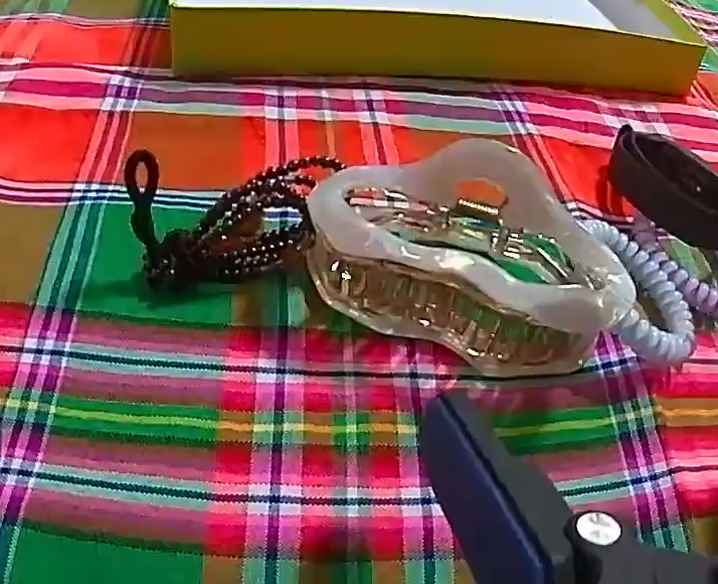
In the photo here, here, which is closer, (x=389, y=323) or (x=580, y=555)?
(x=580, y=555)

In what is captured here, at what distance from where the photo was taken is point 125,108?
221 mm

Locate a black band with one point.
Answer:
[678, 188]

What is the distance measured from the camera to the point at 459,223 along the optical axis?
0.172 meters

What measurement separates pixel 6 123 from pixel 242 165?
0.096 m

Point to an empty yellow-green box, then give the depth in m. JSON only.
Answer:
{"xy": [416, 48], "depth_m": 0.251}

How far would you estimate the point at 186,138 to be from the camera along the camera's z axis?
21.5 cm

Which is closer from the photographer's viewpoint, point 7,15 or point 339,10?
point 339,10

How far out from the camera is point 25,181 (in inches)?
7.42

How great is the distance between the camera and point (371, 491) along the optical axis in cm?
14.4

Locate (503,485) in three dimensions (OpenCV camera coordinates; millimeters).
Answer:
(23, 29, 90)

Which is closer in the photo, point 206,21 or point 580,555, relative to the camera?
point 580,555

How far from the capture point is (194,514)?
132mm

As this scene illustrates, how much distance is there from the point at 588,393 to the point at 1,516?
158mm

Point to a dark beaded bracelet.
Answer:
(231, 228)

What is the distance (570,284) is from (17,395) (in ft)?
0.470

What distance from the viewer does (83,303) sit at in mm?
164

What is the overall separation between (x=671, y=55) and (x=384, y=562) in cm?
27.7

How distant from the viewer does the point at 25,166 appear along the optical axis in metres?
0.193

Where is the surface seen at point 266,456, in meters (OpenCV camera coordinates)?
(-0.021, 0.040, 0.146)
